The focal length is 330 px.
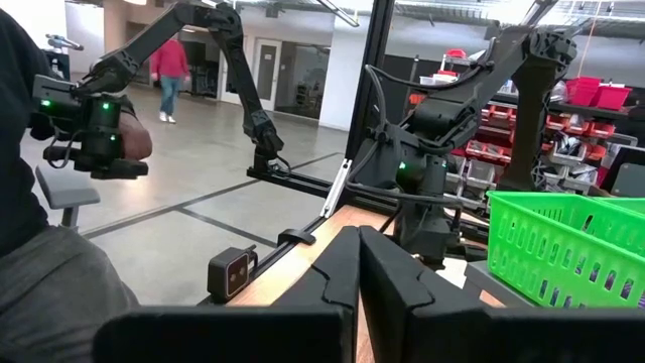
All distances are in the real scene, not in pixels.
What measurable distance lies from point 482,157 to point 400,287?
226.3 cm

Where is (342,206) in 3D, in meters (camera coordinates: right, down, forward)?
(0.040, 0.053, 0.777)

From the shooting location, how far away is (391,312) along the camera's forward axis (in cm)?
6.6

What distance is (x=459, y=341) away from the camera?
0.129ft

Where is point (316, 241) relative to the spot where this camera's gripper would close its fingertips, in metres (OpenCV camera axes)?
(-0.026, 0.086, 0.482)

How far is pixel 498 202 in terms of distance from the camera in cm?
22.6

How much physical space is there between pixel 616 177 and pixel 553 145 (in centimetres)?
34.7

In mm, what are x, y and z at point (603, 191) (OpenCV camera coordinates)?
(1548, 40, 1788)

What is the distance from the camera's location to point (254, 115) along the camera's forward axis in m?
0.83

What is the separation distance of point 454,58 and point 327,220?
3.33 m

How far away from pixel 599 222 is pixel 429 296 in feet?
0.96

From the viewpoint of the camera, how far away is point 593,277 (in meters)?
0.18

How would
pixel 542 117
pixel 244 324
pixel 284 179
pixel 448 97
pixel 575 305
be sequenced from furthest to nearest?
pixel 284 179
pixel 542 117
pixel 448 97
pixel 575 305
pixel 244 324

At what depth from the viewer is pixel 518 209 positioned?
8.39 inches

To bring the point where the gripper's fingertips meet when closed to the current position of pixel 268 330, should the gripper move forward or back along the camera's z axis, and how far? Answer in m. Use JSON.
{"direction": "back", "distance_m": 0.075}

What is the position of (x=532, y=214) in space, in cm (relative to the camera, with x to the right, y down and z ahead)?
(13.2, 1.9, 20.4)

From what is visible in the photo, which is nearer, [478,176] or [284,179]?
[284,179]

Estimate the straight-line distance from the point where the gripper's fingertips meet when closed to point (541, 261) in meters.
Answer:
0.16

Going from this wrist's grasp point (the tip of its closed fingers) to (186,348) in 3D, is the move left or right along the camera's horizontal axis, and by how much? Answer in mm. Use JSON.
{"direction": "left", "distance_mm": 25}

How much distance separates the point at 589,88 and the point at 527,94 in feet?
5.57

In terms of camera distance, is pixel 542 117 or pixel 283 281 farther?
pixel 542 117

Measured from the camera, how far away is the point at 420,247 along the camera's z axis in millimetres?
382

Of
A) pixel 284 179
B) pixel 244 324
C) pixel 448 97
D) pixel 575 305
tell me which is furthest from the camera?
pixel 284 179

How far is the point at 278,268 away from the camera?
1.604ft

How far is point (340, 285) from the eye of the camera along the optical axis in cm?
6.5

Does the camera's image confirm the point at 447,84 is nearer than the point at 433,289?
No

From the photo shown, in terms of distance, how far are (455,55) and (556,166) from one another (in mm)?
2028
